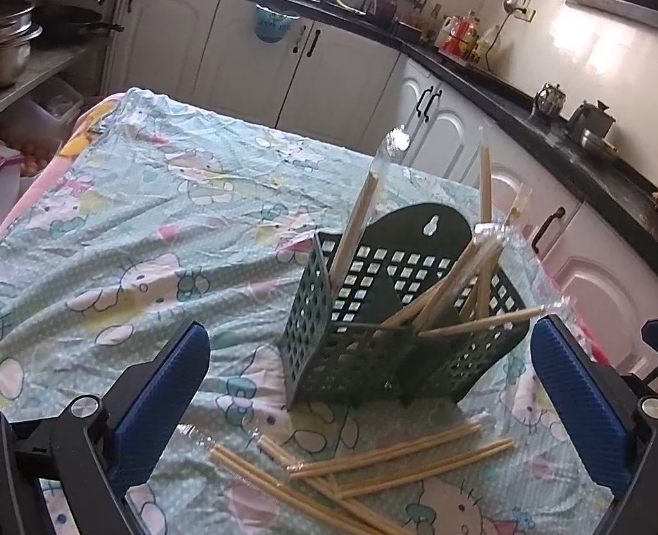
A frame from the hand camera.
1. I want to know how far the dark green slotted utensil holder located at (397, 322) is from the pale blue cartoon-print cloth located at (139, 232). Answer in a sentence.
Measured point to point, the dark green slotted utensil holder located at (397, 322) and the pale blue cartoon-print cloth located at (139, 232) are 272 millimetres apart.
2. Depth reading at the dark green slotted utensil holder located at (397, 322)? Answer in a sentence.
The camera sees the dark green slotted utensil holder located at (397, 322) at a depth of 262 millimetres.
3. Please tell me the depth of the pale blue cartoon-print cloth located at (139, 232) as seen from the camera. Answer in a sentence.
The scene depth at the pale blue cartoon-print cloth located at (139, 232) is 373 millimetres.
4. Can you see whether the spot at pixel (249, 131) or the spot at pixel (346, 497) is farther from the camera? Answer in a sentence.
Of the spot at pixel (249, 131) and the spot at pixel (346, 497), the one farther from the camera is the spot at pixel (249, 131).
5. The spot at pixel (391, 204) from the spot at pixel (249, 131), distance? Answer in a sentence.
The spot at pixel (249, 131) lies at a distance from the spot at pixel (391, 204) of about 270 millimetres.
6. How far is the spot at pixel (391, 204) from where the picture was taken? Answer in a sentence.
The spot at pixel (391, 204) has a depth from the camera of 605 millimetres.
